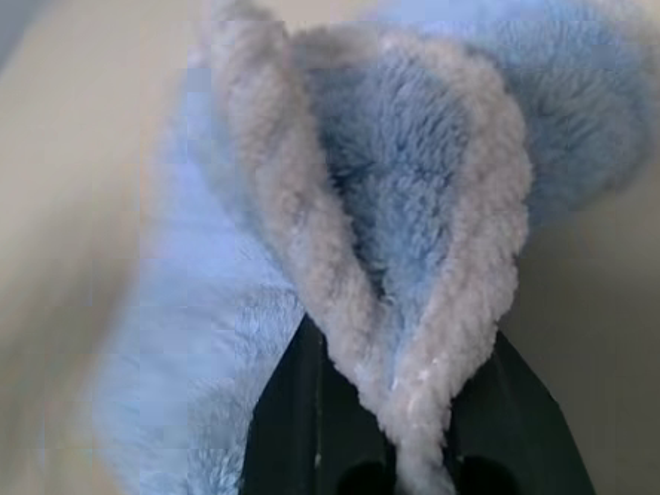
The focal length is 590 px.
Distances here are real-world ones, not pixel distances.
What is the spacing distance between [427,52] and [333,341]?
0.122 feet

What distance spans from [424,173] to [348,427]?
29 millimetres

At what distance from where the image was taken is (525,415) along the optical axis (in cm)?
6.2

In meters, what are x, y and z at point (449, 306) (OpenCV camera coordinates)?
(0.013, 0.006, 0.063)

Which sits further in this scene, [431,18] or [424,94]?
[431,18]

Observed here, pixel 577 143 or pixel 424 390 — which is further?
pixel 577 143

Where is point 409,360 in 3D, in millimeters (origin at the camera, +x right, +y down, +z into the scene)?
(8, 12, 63)

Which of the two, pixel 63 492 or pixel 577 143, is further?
pixel 63 492

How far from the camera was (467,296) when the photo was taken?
0.208 feet

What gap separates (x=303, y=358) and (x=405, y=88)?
0.111ft

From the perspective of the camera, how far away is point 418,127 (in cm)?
6.8

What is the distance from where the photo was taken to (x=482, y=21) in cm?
9.9

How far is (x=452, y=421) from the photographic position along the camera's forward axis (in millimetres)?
62

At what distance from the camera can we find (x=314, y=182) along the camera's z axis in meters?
0.066

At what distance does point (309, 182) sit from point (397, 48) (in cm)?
2.2

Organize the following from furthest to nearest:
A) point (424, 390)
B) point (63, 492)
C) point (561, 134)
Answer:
point (63, 492) > point (561, 134) > point (424, 390)

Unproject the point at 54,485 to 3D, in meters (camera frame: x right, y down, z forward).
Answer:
(-0.099, 0.085, 0.209)

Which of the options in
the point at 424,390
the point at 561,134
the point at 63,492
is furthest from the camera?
the point at 63,492

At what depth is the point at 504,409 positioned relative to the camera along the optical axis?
2.45 inches

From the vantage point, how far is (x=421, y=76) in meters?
0.070

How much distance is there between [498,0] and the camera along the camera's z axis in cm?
10.0

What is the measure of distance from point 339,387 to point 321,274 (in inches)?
0.49
